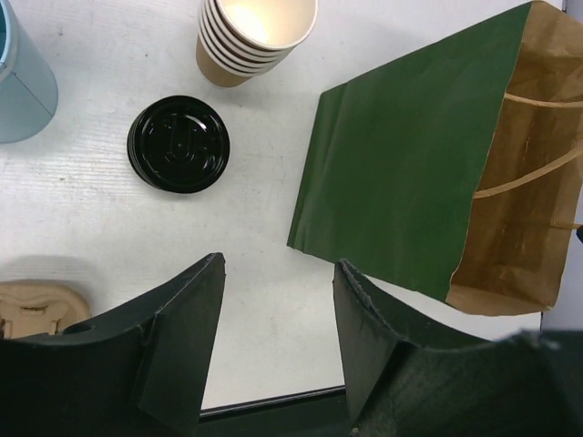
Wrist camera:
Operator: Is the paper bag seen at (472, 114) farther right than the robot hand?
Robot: yes
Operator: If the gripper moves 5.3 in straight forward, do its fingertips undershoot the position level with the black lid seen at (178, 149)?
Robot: yes
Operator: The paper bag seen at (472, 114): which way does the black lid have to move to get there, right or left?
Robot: right
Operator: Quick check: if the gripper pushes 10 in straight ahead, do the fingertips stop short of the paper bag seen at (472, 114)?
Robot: no
